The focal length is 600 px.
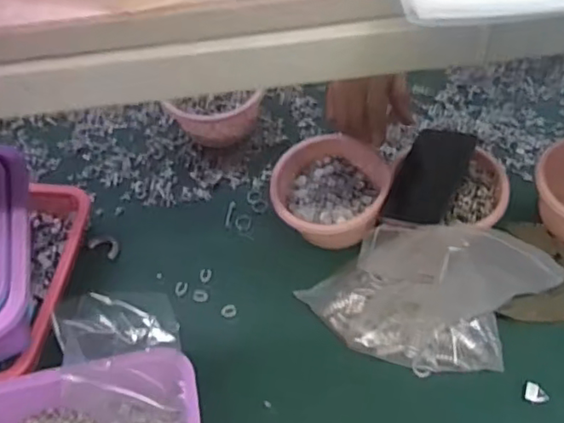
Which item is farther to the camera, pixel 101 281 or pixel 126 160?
pixel 126 160

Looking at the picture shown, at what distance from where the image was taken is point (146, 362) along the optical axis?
23.63 inches

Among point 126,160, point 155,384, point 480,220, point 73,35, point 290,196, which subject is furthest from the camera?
point 126,160

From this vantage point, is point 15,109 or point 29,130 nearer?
point 15,109

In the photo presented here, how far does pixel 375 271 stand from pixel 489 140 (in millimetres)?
329

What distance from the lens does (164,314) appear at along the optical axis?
0.632 metres

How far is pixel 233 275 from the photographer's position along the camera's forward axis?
0.769 m

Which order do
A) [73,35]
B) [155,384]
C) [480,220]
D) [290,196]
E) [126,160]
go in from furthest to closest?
[126,160] → [290,196] → [480,220] → [155,384] → [73,35]

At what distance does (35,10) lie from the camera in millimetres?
327

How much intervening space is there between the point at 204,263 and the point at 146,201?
0.453ft

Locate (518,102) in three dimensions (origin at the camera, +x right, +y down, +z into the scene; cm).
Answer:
(36.5, -16.8, 90.3)

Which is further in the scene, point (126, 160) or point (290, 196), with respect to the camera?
point (126, 160)

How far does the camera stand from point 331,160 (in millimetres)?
791

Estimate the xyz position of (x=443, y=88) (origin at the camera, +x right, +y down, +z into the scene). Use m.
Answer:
(0.253, -0.193, 0.929)

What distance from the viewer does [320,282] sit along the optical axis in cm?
74.1

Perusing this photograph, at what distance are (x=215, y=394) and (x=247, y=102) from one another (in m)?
0.408

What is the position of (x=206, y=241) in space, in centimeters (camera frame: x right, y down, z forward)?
(-9.9, 4.0, 80.7)

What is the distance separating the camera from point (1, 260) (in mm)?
533

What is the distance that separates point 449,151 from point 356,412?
34.4 cm

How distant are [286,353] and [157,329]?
6.11 inches

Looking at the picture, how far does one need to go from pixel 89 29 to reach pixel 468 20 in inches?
7.66

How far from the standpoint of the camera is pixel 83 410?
62.0 cm
